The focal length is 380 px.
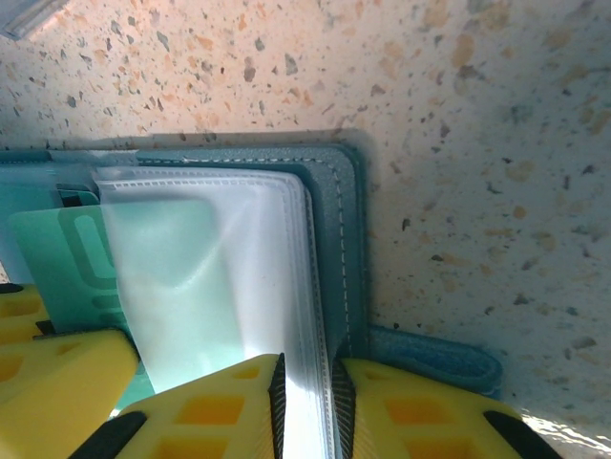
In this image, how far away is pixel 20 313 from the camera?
0.370 ft

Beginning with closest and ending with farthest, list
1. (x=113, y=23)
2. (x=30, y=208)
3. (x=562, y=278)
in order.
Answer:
(x=562, y=278), (x=113, y=23), (x=30, y=208)

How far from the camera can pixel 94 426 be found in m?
0.099

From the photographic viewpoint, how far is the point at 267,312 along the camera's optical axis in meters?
0.091

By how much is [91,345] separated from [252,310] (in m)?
0.045

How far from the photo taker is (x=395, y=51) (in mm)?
62

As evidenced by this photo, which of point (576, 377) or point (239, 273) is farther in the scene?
point (239, 273)

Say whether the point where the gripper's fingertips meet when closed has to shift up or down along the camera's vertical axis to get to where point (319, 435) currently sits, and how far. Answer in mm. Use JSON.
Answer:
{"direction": "down", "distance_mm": 20}

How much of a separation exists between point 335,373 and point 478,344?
0.032 m

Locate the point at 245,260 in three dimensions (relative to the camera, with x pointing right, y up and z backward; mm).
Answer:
(-14, -6, -88)

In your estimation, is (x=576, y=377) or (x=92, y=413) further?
(x=92, y=413)

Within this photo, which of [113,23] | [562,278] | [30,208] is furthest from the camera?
[30,208]

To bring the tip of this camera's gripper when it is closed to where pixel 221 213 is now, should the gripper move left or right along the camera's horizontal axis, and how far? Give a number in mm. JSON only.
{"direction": "left", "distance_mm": 21}

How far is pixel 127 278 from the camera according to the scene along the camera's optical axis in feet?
0.331

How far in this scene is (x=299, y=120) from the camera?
75 mm

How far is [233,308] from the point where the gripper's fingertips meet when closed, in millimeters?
26

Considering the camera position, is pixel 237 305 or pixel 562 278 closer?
pixel 562 278

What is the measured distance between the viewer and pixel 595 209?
0.058 meters

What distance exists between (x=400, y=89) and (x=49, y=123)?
0.357 ft

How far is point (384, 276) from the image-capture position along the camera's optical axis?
0.263 ft

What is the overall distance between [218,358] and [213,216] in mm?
44

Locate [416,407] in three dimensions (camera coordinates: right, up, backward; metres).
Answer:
(0.020, -0.032, -0.069)

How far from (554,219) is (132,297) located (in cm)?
10.1

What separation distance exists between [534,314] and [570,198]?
0.074 ft

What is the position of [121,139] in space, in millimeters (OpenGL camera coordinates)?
(-51, 26, -102)

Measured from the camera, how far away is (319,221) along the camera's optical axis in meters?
0.077

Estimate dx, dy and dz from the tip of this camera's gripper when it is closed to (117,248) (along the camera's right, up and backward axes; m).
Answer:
(-0.051, 0.031, -0.005)
